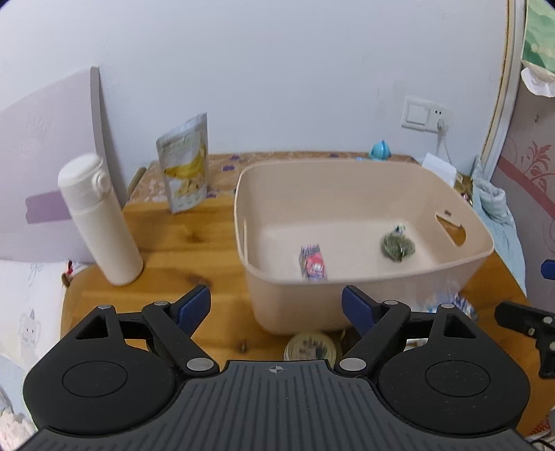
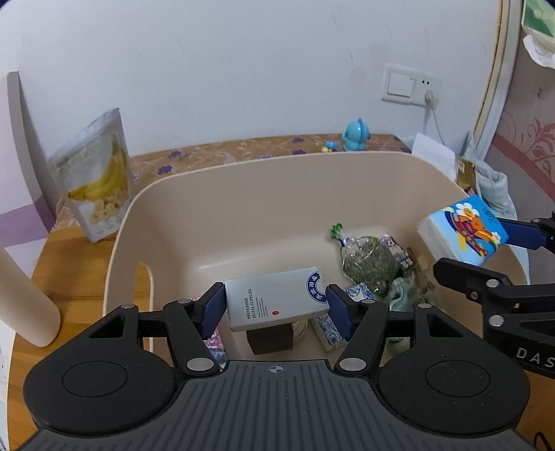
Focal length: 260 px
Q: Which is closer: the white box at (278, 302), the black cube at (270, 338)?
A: white box
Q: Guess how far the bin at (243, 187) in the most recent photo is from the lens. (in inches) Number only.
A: 9
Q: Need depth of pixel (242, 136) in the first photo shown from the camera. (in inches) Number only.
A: 24
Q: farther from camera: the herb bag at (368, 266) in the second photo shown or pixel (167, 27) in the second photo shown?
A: pixel (167, 27) in the second photo shown
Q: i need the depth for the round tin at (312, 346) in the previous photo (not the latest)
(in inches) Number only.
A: 10
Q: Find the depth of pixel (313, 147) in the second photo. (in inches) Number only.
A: 19
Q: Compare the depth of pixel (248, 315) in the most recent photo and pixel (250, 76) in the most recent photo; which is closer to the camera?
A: pixel (248, 315) in the most recent photo
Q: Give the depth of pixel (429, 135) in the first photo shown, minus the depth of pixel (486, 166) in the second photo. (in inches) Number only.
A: 6
